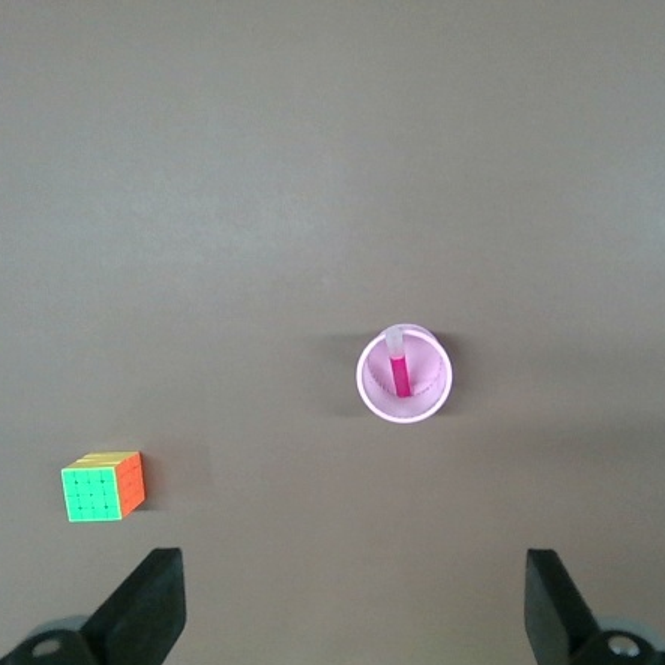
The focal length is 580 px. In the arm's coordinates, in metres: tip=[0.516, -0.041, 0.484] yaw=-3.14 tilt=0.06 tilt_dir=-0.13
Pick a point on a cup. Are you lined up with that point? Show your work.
Cup: pixel (425, 404)
Going straight down, the gripper lands at: (406, 390)
Error right in the image ≈ 0.019 m
Error up in the image ≈ -0.010 m
Image right, in the arm's axes = (cos(yaw), sin(yaw)) = (cos(-3.14), sin(-3.14)) = (-1.000, -0.002)
Image up, in the arm's axes = (-sin(yaw), cos(yaw)) = (0.002, -1.000)
Move = error right · image right + error up · image up = 0.019 · (-1.000, -0.002) + (-0.010) · (0.002, -1.000) = (-0.019, 0.010) m
New position = tip + move = (0.516, -0.041) + (-0.019, 0.010) = (0.497, -0.031) m
Distance to move = √((-0.019)² + 0.010²) = 0.021 m
Lined up (within 0.02 m)? 0.021 ≥ 0.02, so no
